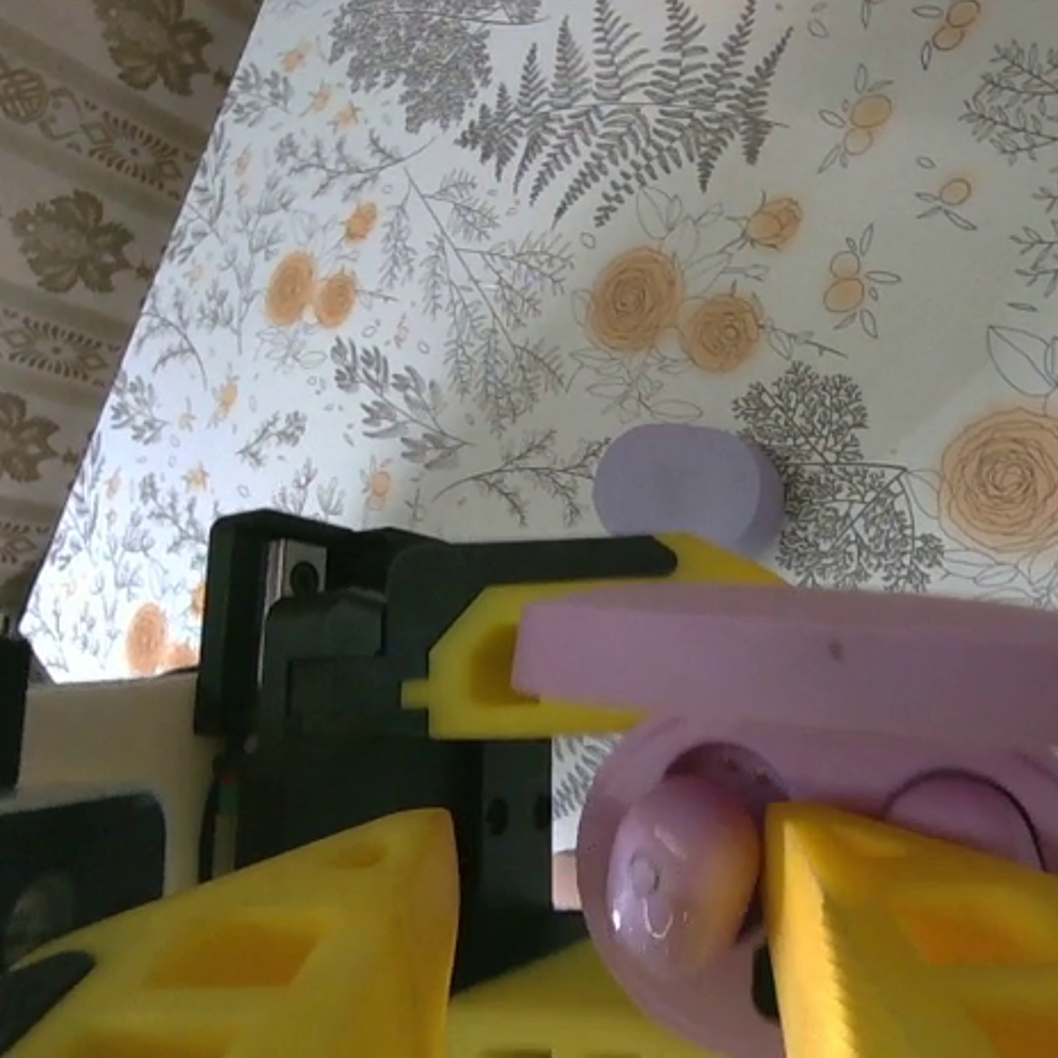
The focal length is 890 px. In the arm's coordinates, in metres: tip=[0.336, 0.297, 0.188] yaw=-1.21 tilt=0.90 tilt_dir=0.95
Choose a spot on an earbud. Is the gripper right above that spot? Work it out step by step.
Earbud: pixel (662, 888)
Where the gripper would land: (627, 846)
Offset right in the image ≈ 0.005 m
Offset up in the image ≈ -0.004 m
Image right, in the arm's axes = (cos(yaw), sin(yaw)) = (cos(-1.21), sin(-1.21)) = (0.353, -0.936)
Image up, in the arm's axes = (-sin(yaw), cos(yaw)) = (0.936, 0.353)
Move = offset right * image right + offset up * image up = 0.005 * (0.353, -0.936) + (-0.004) * (0.936, 0.353) = (-0.002, -0.006) m
New position = tip + move = (0.336, 0.297) + (-0.002, -0.006) = (0.334, 0.291) m
Distance to move = sqrt((-0.002)^2 + (-0.006)^2) = 0.006 m
Lined up (within 0.02 m)? 0.006 < 0.02, so yes
